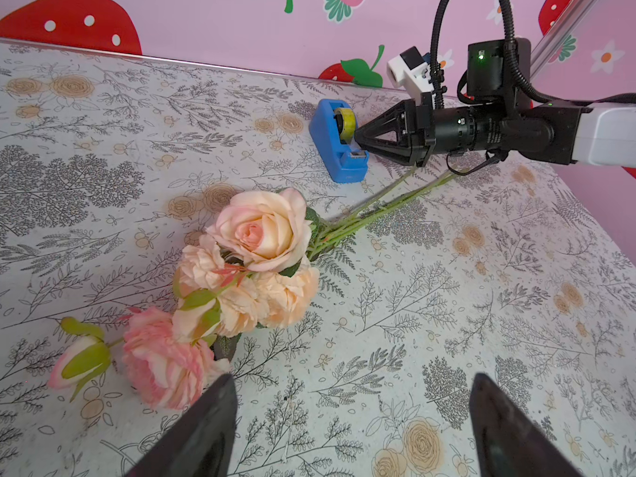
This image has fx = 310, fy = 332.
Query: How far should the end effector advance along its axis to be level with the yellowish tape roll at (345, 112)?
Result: I'd say 38.1 cm.
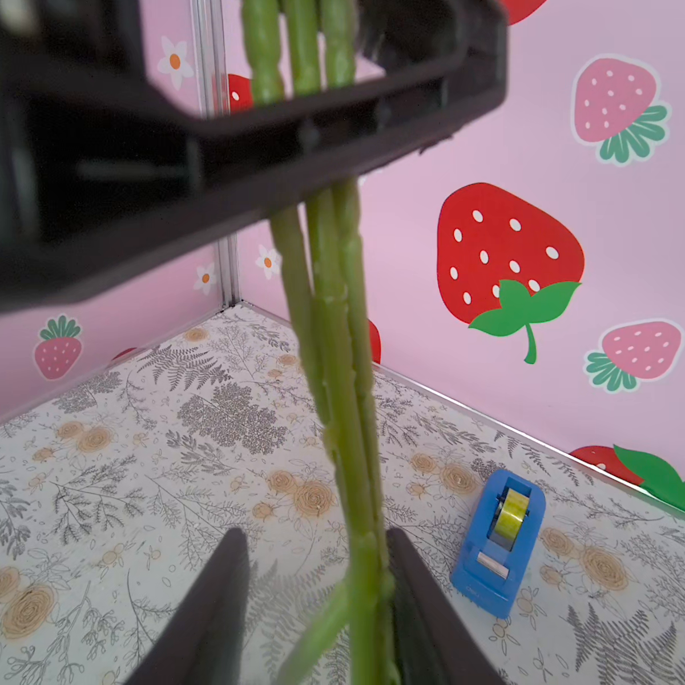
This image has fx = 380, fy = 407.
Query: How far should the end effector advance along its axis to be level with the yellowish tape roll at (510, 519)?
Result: I'd say 18.6 cm.
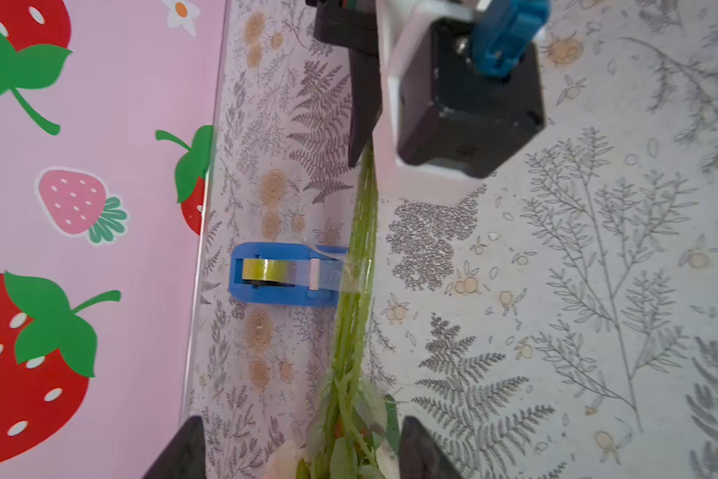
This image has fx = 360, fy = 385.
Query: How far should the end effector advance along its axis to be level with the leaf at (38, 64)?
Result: I'd say 32.2 cm.
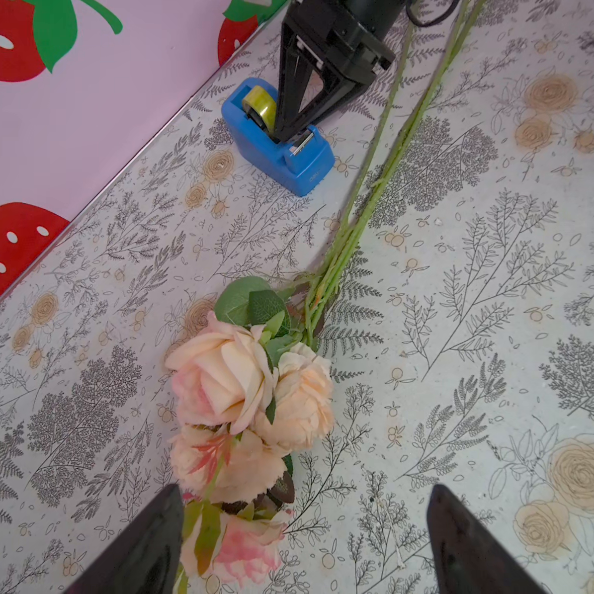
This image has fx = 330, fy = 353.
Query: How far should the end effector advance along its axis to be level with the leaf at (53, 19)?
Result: I'd say 33.2 cm.
